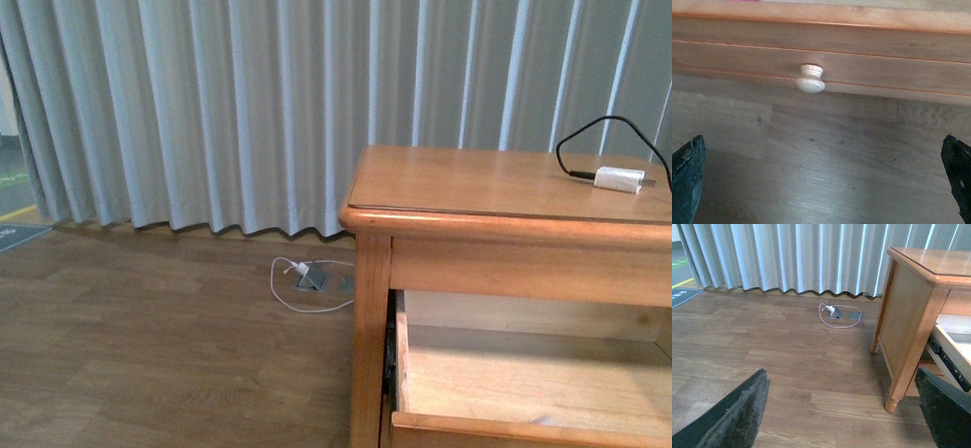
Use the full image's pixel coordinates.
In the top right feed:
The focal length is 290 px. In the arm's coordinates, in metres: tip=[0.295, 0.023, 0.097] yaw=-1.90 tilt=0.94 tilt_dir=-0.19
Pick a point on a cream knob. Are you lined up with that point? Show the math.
Cream knob: pixel (812, 78)
Where the gripper would land if it went straight down: (842, 188)
Error right in the image ≈ -0.014 m
Error up in the image ≈ 0.069 m
Image right, in the arm's axes = (cos(yaw), sin(yaw)) = (cos(-1.90), sin(-1.90)) = (-0.323, -0.946)
Image up, in the arm's axes = (-sin(yaw), cos(yaw)) = (0.946, -0.323)
Move = error right * image right + error up * image up = -0.014 * (-0.323, -0.946) + 0.069 * (0.946, -0.323) = (0.070, -0.009) m
Goal = tip + move = (0.295, 0.023) + (0.070, -0.009) = (0.365, 0.014) m
Length of the move = sqrt(0.070^2 + (-0.009)^2) = 0.071 m
Lined up (within 0.02 m)? 0.071 >= 0.02, so no
